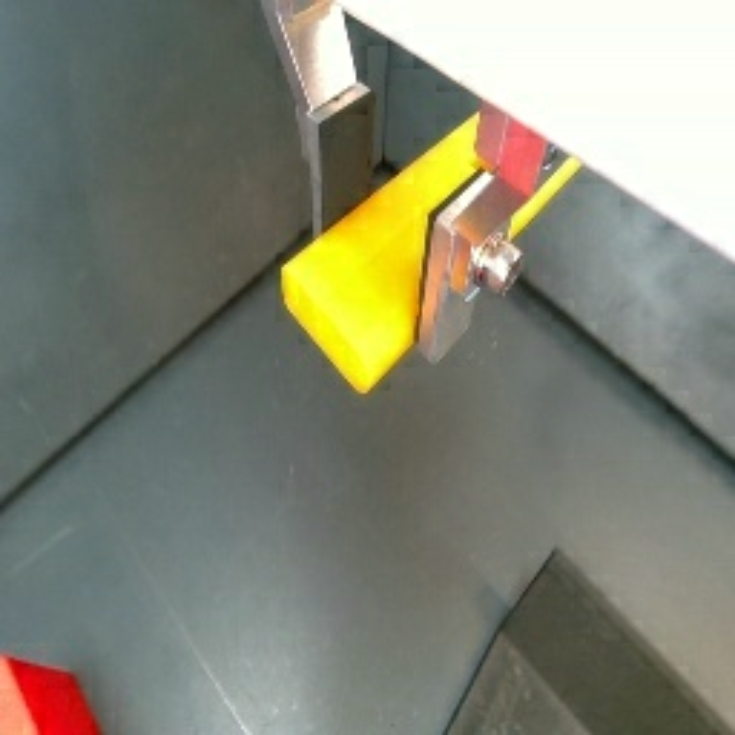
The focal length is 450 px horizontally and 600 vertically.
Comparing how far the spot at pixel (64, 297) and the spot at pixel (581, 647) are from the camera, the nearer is the spot at pixel (581, 647).
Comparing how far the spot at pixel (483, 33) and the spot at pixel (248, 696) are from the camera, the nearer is the spot at pixel (483, 33).
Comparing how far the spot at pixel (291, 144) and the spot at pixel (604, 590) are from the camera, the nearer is the spot at pixel (604, 590).
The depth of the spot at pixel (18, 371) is 9 inches.
